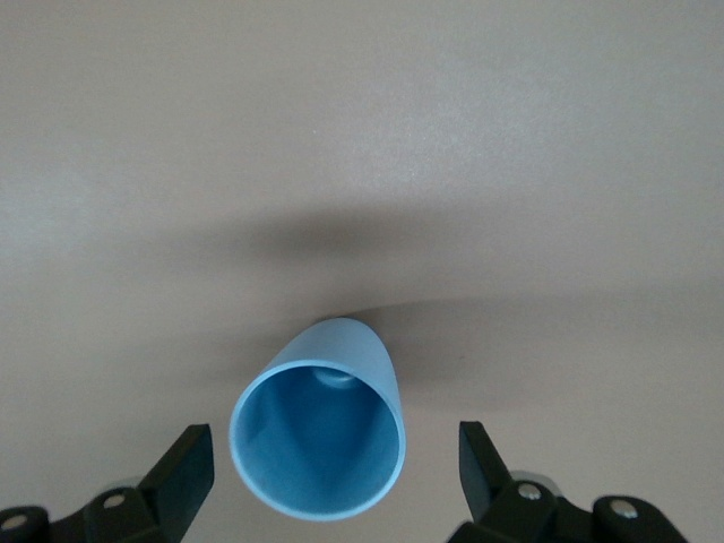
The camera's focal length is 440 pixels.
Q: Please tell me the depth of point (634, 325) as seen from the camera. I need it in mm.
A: 282 mm
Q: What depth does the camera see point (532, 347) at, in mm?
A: 290 mm
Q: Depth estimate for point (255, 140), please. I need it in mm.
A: 276 mm
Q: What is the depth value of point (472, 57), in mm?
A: 258 mm
